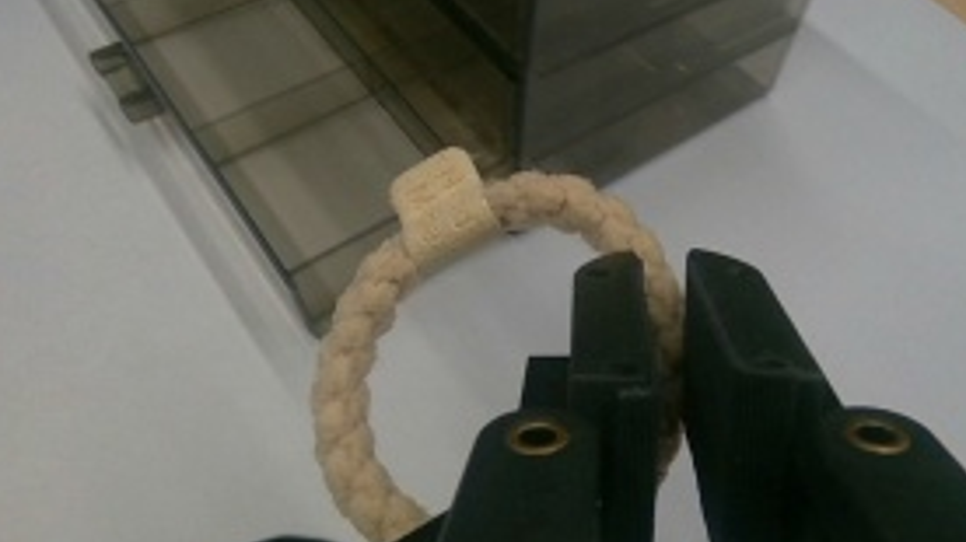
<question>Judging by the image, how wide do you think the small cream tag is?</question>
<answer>about 1.0 centimetres</answer>
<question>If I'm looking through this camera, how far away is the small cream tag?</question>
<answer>about 9.2 centimetres</answer>
